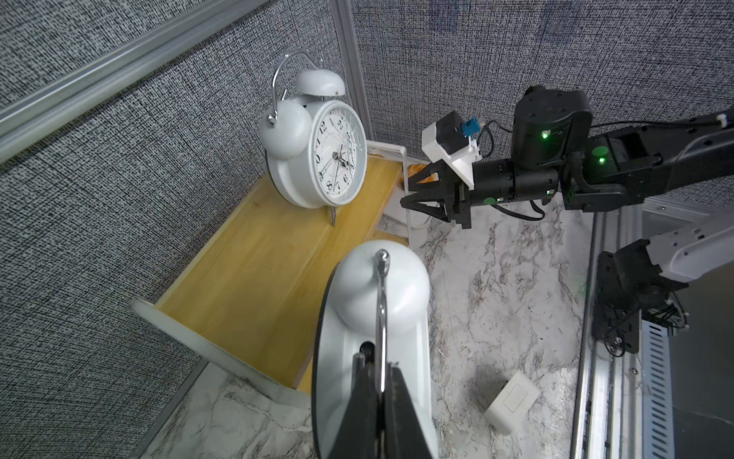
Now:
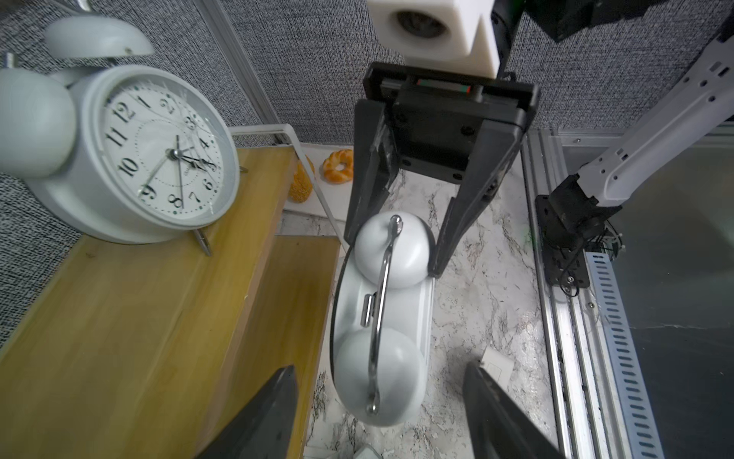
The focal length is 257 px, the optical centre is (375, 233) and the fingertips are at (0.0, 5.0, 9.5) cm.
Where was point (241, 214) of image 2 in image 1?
[357, 204]
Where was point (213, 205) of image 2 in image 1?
[345, 192]
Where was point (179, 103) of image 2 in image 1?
[346, 123]
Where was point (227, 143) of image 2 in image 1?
[363, 153]
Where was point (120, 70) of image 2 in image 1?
[331, 104]
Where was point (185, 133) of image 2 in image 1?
[344, 143]
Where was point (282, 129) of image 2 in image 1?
[399, 150]
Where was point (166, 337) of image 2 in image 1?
[302, 270]
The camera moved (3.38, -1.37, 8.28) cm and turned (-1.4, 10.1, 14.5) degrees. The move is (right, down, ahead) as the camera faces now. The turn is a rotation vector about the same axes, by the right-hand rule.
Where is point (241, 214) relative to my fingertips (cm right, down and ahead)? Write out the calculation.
Same point in image 1: (357, 204)
Lens distortion: small
Without the rotation = (357, 204) rotated by (1.4, -10.1, -14.5) degrees = (303, 208)
Disparity in x = 303 - 241 = 62 px
Pixels from centre = 303 - 375 = -72 px
Depth = (focal length * move right - pixels from centre * move ahead) / disparity = (257 * 3.38 - (-72) * 8.28) / 62 = (868.66 - (-596.16)) / 62 = 1464.82 / 62 = 23.6 cm
Right of the camera = (x - centre x) * depth / focal length = (241 - 375) * 23.6 / 257 = -12.3 cm
Down from the camera = (y - centre y) * depth / focal length = (214 - 233) * 23.6 / 257 = -1.7 cm
From the fingertips = (right, down, depth) - fingertips = (-12.3, -1.7, 23.6) - (0.0, 5.0, 9.5) = (-12.3, -6.7, 14.1) cm
Between the fingers? no
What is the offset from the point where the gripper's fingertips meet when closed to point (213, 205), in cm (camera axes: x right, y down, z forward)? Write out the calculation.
Same point in image 1: (345, 192)
Lens distortion: small
Without the rotation = (345, 192) rotated by (1.4, -10.1, -14.5) degrees = (287, 199)
Disparity in x = 287 - 213 = 74 px
Pixels from centre = 287 - 375 = -88 px
Depth = (focal length * move right - pixels from centre * move ahead) / disparity = (257 * 3.38 - (-88) * 8.28) / 74 = (868.66 - (-728.64)) / 74 = 1597.3 / 74 = 21.6 cm
Right of the camera: about -13.7 cm
Down from the camera: about -2.2 cm
From the fingertips = (right, down, depth) - fingertips = (-13.7, -2.2, 21.6) - (0.0, 5.0, 9.5) = (-13.7, -7.2, 12.1) cm
Between the fingers? no
